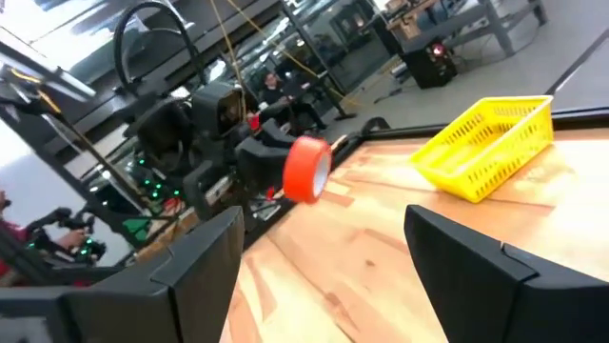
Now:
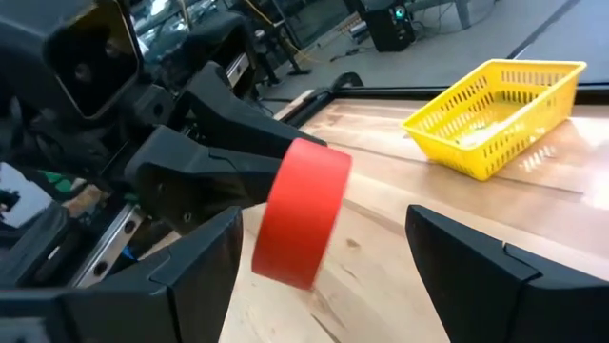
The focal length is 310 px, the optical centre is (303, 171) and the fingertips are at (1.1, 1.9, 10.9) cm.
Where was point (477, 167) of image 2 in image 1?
[469, 191]
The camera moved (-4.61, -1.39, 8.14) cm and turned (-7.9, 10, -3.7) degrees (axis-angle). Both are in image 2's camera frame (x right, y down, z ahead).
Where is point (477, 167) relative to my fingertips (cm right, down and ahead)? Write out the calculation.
In image 1: (469, 191)
Lens distortion: small
With the camera's turn undone = (469, 191) rotated by (7.9, -10, 3.7) degrees = (404, 156)
Parallax in x = 404 - 477 = -73 px
Pixels from centre = 404 - 303 = 101 px
Depth = (focal length * move right - pixels from centre * move ahead) / parallax = (310 * (-4.61) - 101 * 8.14) / (-73) = (-1429.1 - 822.14) / (-73) = -2251.24 / (-73) = 30.8 cm
Right of the camera = (x - centre x) * depth / focal length = (477 - 303) * 30.8 / 310 = 17.3 cm
Down from the camera = (y - centre y) * depth / focal length = (167 - 171) * 30.8 / 310 = -0.4 cm
From the fingertips = (right, down, depth) - fingertips = (17.3, -0.4, 30.8) - (1.1, 1.9, 10.9) = (16.2, -2.3, 19.9) cm
Is that point where the fingertips would close? no
